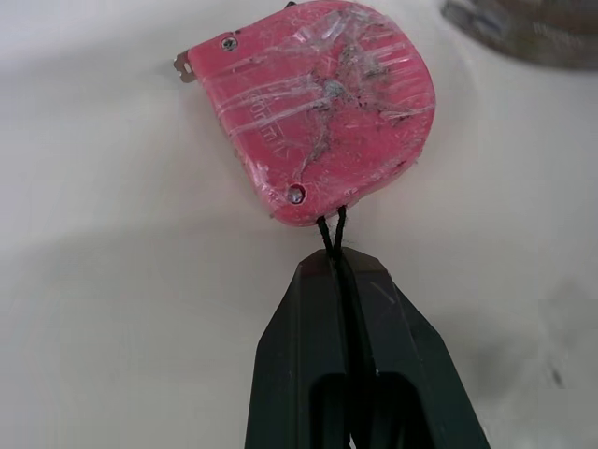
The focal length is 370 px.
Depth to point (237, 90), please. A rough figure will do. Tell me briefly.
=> Looks like 4 in.
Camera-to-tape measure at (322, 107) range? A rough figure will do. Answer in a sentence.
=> The depth is 4 in.
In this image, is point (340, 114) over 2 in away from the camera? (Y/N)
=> Y
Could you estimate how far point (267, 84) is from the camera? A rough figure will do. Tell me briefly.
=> Roughly 4 in from the viewpoint.
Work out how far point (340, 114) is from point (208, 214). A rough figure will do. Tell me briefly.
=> Somewhere around 2 in.
